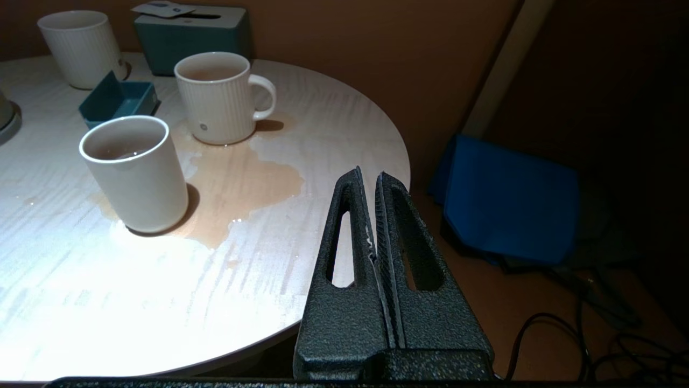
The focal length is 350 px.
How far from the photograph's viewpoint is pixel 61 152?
452mm

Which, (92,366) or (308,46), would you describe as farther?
(308,46)

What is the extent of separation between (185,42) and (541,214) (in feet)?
2.346

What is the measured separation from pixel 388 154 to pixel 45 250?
38.8cm

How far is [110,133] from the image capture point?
0.326 meters

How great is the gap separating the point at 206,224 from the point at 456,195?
47.6 centimetres

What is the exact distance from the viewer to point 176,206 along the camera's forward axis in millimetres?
352

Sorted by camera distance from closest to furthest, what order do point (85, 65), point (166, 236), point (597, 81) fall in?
point (166, 236), point (85, 65), point (597, 81)

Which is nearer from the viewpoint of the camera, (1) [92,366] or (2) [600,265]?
(1) [92,366]

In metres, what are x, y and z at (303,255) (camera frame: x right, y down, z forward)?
(-0.042, 0.058, 0.343)

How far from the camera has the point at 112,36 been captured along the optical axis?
22.18 inches

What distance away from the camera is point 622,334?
0.591m

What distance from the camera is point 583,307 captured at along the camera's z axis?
619 mm

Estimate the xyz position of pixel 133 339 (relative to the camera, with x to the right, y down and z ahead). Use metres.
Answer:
(-0.171, 0.115, 0.277)

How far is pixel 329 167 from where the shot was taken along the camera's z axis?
1.459 feet

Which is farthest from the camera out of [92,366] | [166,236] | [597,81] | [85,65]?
[597,81]

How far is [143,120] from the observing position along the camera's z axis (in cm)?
33.1

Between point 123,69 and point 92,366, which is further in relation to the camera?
point 123,69

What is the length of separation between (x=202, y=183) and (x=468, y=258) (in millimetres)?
512

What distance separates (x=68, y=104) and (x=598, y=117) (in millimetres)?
945

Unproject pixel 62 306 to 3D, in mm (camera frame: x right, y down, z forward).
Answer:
(-245, 95, 297)

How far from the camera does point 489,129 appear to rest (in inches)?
31.08

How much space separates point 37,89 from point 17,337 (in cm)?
47.2
